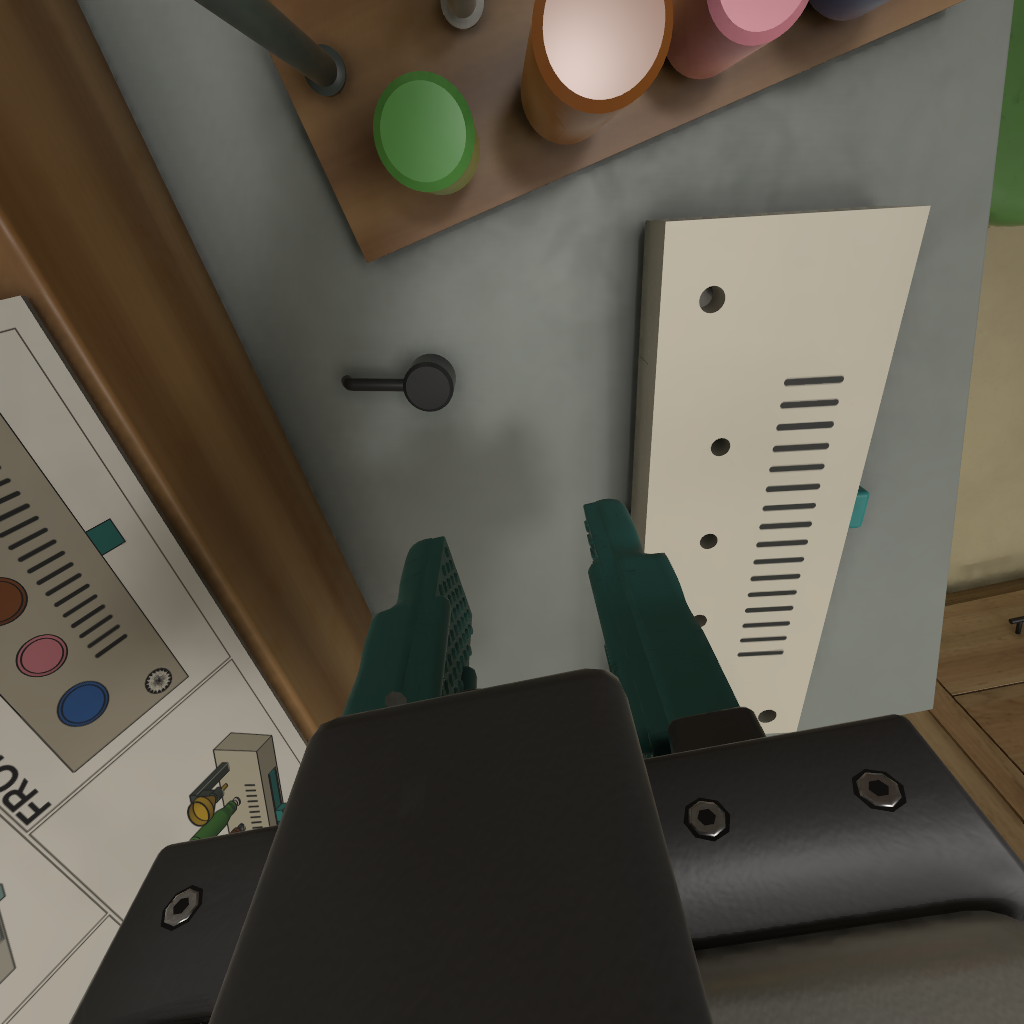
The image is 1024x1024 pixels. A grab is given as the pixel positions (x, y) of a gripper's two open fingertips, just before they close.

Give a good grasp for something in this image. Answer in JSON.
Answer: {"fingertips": [[407, 345], [422, 415]]}

